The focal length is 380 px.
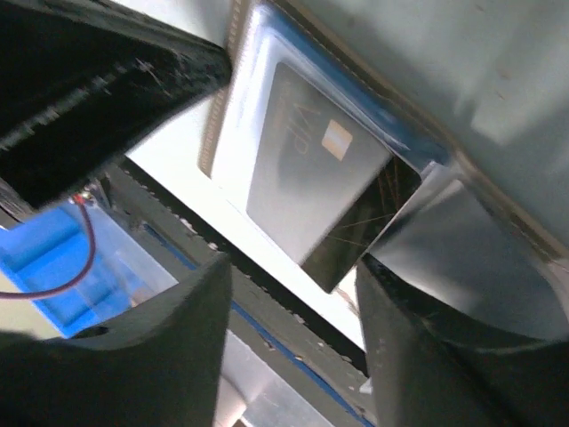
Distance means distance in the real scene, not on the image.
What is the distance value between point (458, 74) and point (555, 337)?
86mm

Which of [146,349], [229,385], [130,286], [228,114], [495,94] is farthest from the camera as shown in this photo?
[130,286]

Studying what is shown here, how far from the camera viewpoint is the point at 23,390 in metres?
0.041

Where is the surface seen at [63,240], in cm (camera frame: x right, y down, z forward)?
(-32.8, 4.0, 57.3)

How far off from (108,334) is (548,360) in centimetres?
6.8

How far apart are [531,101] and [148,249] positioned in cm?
34.9

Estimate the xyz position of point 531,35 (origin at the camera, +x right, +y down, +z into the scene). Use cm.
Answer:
(5.0, -3.6, 7.5)

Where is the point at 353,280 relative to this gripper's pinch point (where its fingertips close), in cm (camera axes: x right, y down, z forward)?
(2.8, 1.2, 2.2)

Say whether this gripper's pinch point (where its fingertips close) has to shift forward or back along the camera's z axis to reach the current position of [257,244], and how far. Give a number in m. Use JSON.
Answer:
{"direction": "forward", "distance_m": 0.069}

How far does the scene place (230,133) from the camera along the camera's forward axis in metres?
0.159

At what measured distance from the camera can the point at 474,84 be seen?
8.8 cm

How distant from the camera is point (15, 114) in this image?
0.324 ft

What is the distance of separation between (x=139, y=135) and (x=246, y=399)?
0.476 metres

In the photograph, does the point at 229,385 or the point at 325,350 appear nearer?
the point at 325,350

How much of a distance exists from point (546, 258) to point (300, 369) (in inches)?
8.65

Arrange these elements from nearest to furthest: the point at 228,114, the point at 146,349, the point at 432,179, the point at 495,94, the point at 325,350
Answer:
the point at 146,349, the point at 495,94, the point at 432,179, the point at 228,114, the point at 325,350

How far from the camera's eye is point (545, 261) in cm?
10.1

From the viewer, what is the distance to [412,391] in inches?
3.07

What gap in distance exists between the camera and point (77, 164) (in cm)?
11.6

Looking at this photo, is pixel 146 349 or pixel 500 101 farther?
pixel 500 101

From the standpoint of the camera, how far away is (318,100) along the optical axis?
0.116 m

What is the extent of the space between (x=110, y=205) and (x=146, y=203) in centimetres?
9.0

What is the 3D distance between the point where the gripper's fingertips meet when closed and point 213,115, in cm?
6.9

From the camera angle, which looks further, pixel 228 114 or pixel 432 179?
pixel 228 114

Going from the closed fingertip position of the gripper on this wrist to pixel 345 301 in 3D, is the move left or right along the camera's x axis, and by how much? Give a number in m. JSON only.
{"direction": "right", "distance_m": 0.026}

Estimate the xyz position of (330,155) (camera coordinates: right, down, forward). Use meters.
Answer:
(0.015, -0.019, 0.125)

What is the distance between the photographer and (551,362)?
4.1 centimetres
